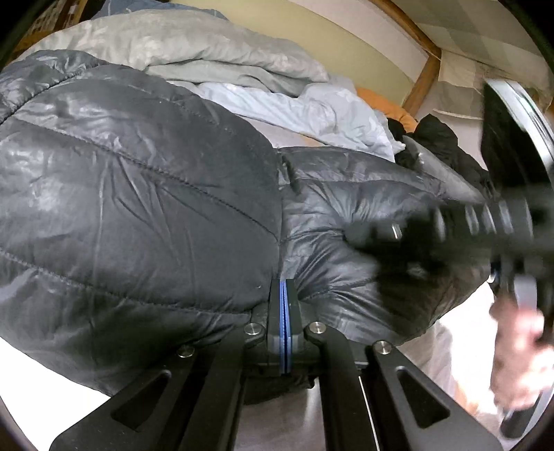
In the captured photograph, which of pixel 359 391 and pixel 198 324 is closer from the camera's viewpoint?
pixel 359 391

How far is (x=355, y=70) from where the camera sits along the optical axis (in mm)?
872

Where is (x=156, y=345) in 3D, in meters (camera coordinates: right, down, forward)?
(-0.044, 0.042, 0.061)

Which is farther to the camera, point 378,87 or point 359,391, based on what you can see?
point 378,87

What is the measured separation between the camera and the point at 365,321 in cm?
11.2

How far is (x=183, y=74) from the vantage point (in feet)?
1.345

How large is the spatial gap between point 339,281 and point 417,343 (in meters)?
0.105

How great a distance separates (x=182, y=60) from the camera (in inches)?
15.72

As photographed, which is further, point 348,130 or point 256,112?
point 348,130

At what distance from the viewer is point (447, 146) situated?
1.764 feet

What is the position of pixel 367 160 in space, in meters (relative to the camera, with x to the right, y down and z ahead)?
(0.094, -0.073, 0.195)

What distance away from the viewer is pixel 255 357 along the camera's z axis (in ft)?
0.221

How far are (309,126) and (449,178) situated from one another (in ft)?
1.175

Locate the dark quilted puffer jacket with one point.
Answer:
(139, 208)

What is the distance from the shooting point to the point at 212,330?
0.080m

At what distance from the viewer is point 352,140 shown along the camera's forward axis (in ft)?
1.961

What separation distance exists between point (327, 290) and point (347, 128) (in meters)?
0.621

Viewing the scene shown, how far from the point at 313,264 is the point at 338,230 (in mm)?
34
